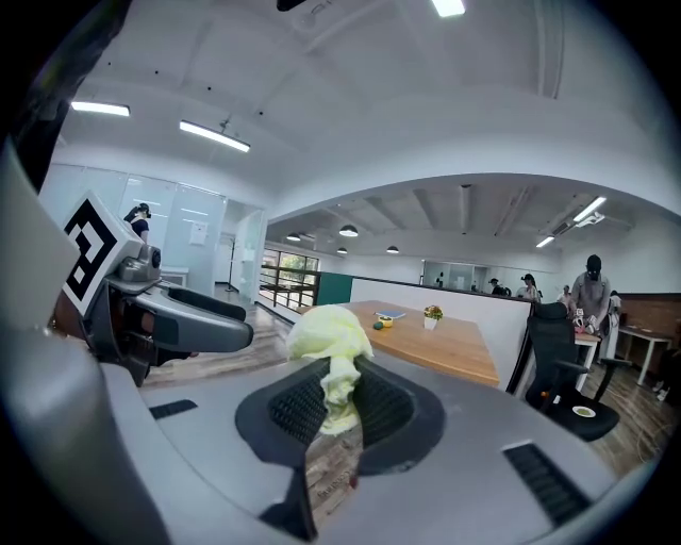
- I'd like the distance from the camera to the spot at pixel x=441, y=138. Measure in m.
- The spot at pixel x=441, y=138 sits about 1.432 m away.
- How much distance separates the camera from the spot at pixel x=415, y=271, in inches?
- Around 243.3 in.
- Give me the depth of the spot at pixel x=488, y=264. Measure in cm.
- About 448.6 cm.
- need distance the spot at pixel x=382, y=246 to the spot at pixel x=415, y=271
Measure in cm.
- They're about 170.4 cm apart.
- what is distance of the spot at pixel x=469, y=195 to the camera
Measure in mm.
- It's 3214 mm away.
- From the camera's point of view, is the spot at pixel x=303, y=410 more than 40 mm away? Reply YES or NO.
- YES
